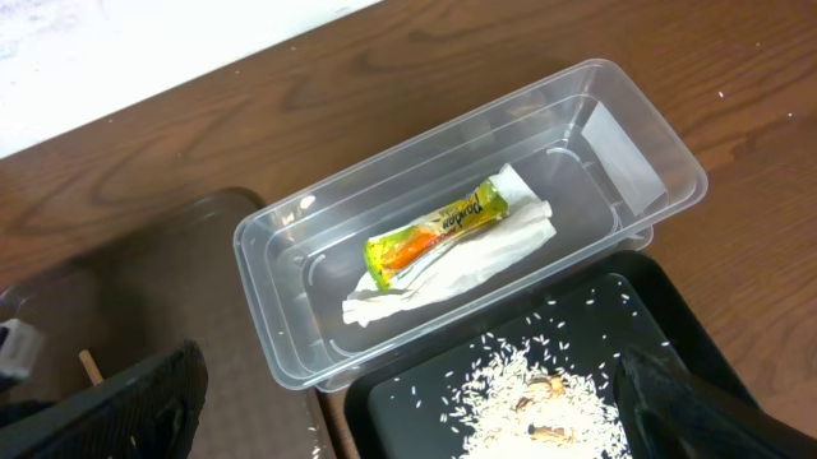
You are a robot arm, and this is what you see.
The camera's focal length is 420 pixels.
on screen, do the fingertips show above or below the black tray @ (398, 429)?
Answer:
above
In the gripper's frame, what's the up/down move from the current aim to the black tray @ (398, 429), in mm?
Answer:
221 down
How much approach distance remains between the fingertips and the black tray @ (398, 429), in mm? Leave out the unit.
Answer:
169
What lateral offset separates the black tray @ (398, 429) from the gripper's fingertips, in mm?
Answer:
6 left
